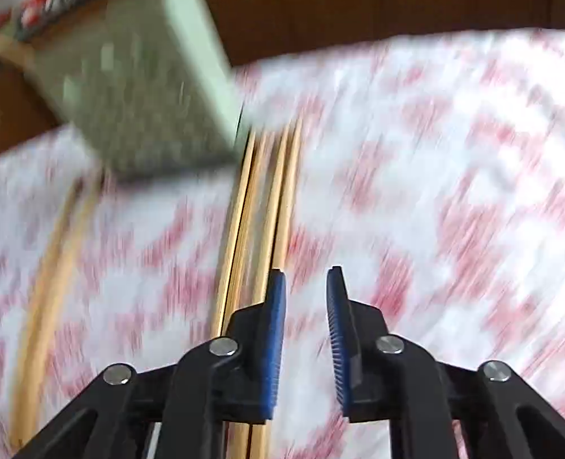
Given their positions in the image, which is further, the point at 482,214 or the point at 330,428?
the point at 482,214

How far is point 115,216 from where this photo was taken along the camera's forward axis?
0.888 feet

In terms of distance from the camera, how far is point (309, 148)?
254 mm

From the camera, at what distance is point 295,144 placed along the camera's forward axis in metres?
0.255

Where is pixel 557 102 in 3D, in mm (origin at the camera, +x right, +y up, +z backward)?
(231, 101, -211)

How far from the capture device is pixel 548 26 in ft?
3.260

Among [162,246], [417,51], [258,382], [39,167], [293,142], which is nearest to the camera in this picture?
[258,382]

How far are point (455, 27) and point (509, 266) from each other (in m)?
1.396

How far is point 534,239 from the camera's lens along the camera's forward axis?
15.9 cm

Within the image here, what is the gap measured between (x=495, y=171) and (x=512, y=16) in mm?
1422

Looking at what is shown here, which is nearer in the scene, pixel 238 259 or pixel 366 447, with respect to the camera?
pixel 366 447

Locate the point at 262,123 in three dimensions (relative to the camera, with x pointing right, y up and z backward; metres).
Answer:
(-0.018, 0.090, -0.288)

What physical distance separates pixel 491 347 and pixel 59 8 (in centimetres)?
199.4

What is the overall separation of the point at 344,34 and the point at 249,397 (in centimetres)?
141.9

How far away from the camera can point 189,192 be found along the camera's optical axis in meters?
0.260

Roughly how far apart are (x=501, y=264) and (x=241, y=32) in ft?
4.502

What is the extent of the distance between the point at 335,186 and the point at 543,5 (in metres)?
1.546

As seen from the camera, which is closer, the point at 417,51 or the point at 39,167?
the point at 417,51

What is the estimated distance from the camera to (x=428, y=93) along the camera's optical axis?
10.14 inches

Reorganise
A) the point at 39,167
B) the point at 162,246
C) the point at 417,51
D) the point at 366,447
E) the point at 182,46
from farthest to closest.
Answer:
the point at 39,167 → the point at 417,51 → the point at 162,246 → the point at 182,46 → the point at 366,447

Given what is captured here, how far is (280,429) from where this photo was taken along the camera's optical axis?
0.146m

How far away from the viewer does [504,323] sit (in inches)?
5.54

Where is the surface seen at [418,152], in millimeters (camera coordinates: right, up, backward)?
(93, 52, -223)
